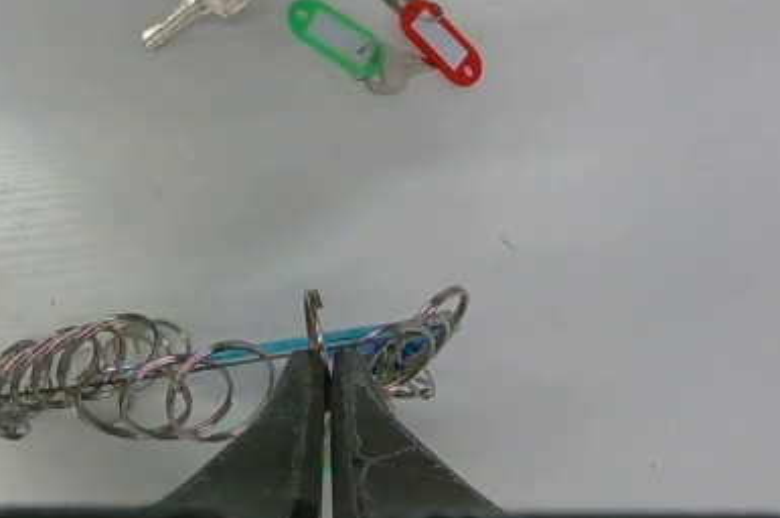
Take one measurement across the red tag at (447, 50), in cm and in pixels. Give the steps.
Actual span ≈ 4.8 cm
Endpoints: (409, 4), (475, 83)
Span in the image = √((475 - 409)² + (83 - 4)²) = 103 px
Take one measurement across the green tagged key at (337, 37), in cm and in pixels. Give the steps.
Actual span ≈ 4.8 cm
Endpoints: (291, 6), (381, 67)
Span in the image = √((381 - 291)² + (67 - 6)²) = 109 px
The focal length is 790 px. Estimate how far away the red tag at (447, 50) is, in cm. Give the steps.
Distance from the camera = focal length · actual span / span in the image = 790 · 4.8 / 103 = 36.8 cm
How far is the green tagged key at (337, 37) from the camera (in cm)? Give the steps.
Distance from the camera = focal length · actual span / span in the image = 790 · 4.8 / 109 = 34.8 cm
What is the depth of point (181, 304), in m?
0.310
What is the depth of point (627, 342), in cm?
37.9
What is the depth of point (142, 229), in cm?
31.0
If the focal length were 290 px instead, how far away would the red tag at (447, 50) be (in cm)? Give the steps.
Distance from the camera = focal length · actual span / span in the image = 290 · 4.8 / 103 = 13.5 cm
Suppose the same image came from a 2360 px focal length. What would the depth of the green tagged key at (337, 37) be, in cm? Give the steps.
Distance from the camera = focal length · actual span / span in the image = 2360 · 4.8 / 109 = 103.9 cm
